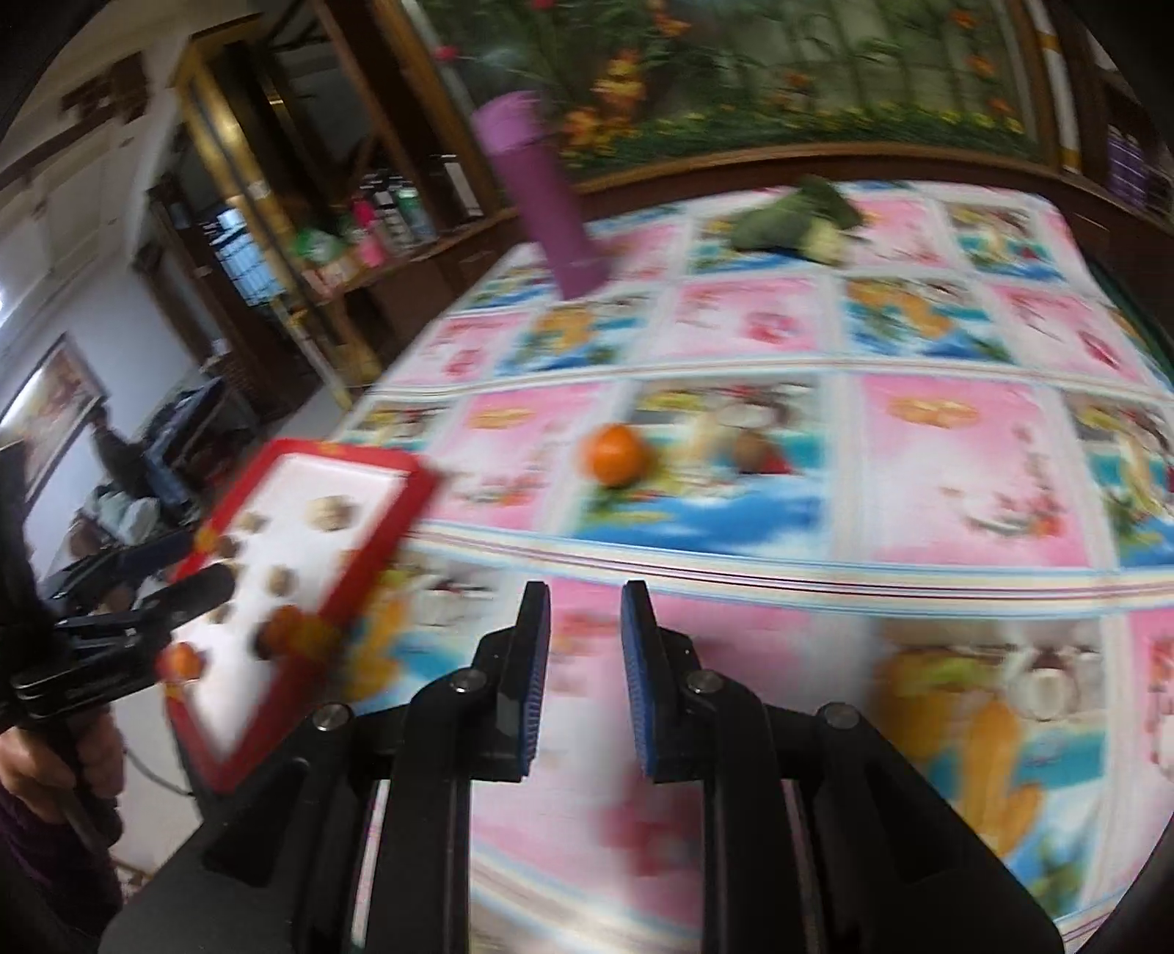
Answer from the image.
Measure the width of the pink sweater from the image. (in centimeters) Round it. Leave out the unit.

not in frame

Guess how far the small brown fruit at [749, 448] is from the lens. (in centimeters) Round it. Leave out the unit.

20

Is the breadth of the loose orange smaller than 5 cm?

yes

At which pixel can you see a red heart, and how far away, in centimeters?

no red heart visible

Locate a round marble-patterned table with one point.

not in this picture

